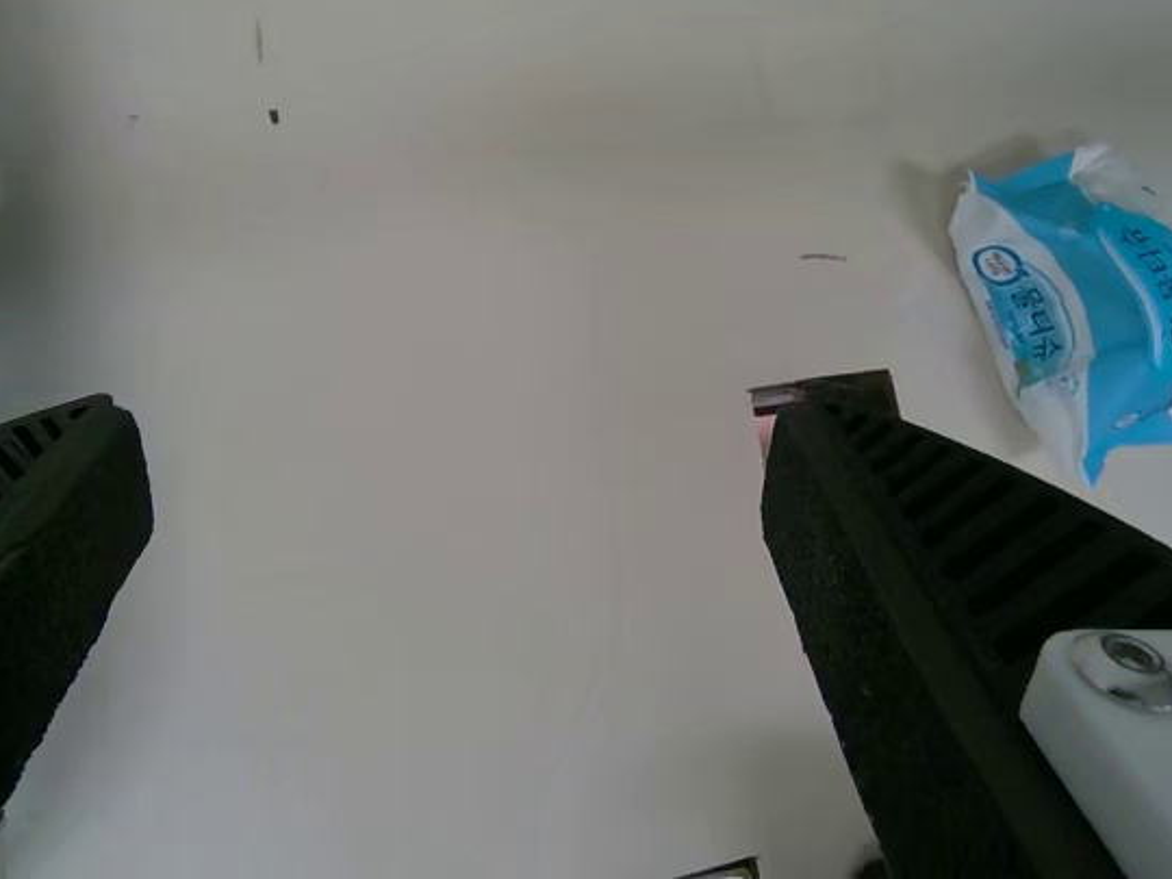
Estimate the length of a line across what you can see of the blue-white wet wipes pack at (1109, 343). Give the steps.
Physical size: about 13.4 cm
Opposite edges: (1040, 163), (1148, 444)
Size in the image = sqrt((1148 - 1040)^2 + (444 - 163)^2) = 301 px
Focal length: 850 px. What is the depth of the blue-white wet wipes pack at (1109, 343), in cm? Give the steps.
Distance from the camera = focal length * physical size / size in the image = 850 * 13.4 / 301 = 37.8 cm
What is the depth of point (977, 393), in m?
0.392
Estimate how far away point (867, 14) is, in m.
0.428
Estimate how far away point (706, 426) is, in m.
0.368
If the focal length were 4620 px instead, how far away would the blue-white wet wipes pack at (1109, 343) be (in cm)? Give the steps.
Distance from the camera = focal length * physical size / size in the image = 4620 * 13.4 / 301 = 205.7 cm
